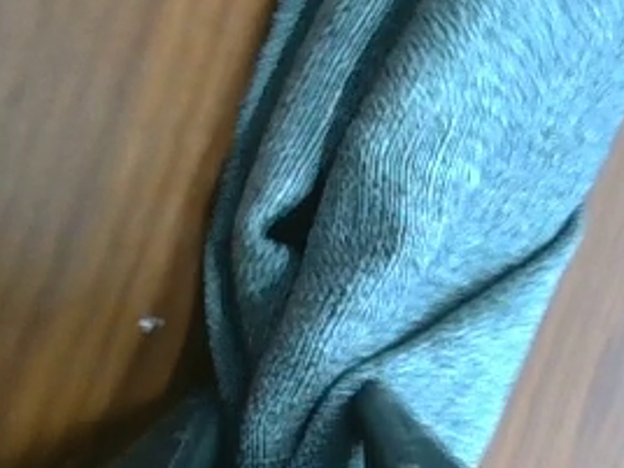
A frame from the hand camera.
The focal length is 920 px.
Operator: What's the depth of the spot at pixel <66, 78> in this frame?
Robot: I'd say 11.8 cm.
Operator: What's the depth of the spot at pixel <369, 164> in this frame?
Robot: The camera is 13.2 cm from the spot at pixel <369, 164>.
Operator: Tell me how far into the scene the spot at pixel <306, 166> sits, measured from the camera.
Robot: About 13.7 cm.
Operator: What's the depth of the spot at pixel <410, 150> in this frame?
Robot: Somewhere near 13.3 cm.
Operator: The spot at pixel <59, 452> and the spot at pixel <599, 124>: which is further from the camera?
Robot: The spot at pixel <599, 124>, by depth.
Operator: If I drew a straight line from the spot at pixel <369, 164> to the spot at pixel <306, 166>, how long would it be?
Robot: 1.0 cm or so.
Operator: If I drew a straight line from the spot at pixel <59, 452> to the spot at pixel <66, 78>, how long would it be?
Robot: It's about 5.4 cm.
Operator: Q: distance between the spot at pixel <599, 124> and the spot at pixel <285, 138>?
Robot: 5.9 cm
